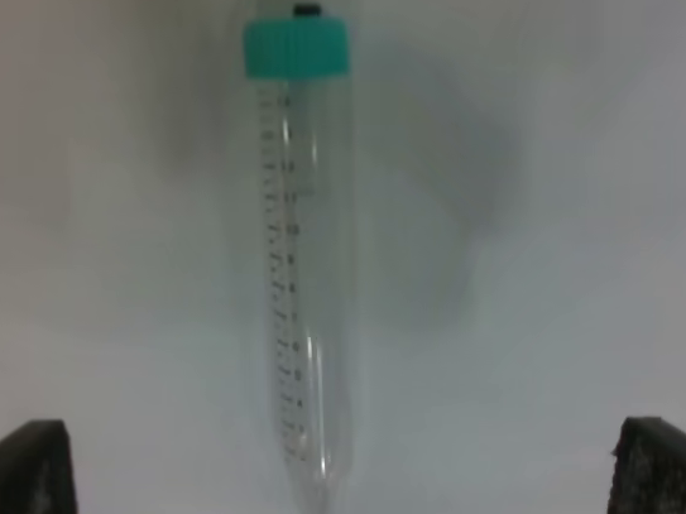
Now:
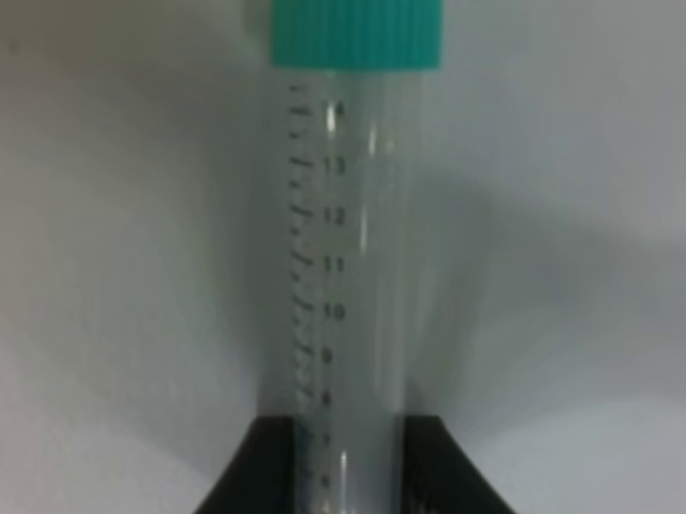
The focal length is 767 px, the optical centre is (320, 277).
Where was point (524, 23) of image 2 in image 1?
[456, 53]
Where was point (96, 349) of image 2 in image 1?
[152, 287]
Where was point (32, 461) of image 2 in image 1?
[101, 373]
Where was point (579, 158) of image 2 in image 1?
[497, 147]
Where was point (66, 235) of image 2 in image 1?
[132, 203]
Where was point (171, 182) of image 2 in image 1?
[209, 164]
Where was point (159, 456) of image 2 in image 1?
[196, 369]
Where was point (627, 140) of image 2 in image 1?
[530, 134]
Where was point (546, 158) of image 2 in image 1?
[474, 147]
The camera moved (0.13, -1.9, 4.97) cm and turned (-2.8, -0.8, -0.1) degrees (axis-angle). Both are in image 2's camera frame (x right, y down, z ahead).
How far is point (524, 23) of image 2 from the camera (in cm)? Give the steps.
Match in image 1: (456, 53)
Lens distortion: small
With the camera's turn undone = (456, 53) rotated by (2.8, 0.8, 0.1) degrees = (470, 11)
Parallax in x = 470 - 524 = -54 px
Pixels from centre = 470 - 320 = 150 px
Depth = (focal length × move right - pixels from centre × move ahead) / parallax = (767 × 0.13 - 150 × 4.97) / (-54) = (99.71 - 745.5) / (-54) = -645.79 / (-54) = 12.0 cm
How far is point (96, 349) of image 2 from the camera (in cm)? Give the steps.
Match in image 1: (152, 287)
Lens distortion: small
With the camera's turn undone = (152, 287) rotated by (2.8, 0.8, 0.1) degrees = (163, 249)
Parallax in y = 249 - 349 = -100 px
Pixels from centre = 249 - 277 = -28 px
Depth = (focal length × move down - pixels from centre × move ahead) / parallax = (767 × (-1.9) - (-28) × 4.97) / (-100) = (-1457.3 - (-139.16)) / (-100) = -1318.14 / (-100) = 13.2 cm
